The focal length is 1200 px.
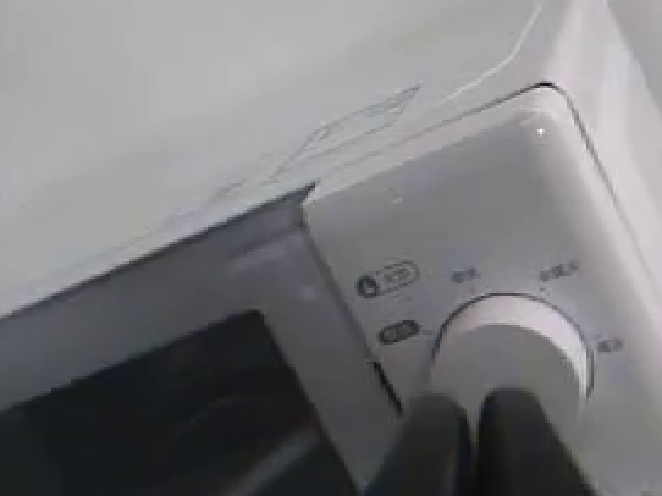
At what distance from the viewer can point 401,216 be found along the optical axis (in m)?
0.34

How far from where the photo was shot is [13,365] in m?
0.42

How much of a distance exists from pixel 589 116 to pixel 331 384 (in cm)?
12.1

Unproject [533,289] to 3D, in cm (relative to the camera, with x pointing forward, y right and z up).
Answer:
(33.5, 5.7, -1.2)

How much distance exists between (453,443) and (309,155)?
1.062ft

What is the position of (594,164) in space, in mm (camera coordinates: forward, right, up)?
(336, 75, 23)

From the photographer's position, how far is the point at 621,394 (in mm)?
340

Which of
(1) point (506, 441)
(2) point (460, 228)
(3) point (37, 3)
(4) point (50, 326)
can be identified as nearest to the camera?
(1) point (506, 441)

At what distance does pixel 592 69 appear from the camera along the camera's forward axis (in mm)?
410

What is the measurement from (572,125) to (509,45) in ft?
0.42

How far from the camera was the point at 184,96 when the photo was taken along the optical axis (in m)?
0.67

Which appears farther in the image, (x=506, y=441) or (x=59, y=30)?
(x=59, y=30)

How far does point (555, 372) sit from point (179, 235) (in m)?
0.14

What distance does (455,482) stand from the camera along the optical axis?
0.10m

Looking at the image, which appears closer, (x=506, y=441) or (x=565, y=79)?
(x=506, y=441)

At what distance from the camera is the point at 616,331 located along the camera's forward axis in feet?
1.10

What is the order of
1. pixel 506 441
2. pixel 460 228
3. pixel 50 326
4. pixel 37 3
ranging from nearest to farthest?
pixel 506 441, pixel 460 228, pixel 50 326, pixel 37 3

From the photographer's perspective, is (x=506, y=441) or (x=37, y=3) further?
(x=37, y=3)

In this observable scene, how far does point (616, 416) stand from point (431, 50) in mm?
262

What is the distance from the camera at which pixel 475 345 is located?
330 millimetres

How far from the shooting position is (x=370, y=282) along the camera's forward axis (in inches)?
13.58

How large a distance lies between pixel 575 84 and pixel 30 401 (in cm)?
21.8

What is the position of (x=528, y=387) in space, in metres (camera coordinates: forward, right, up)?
(0.333, 0.055, -0.039)
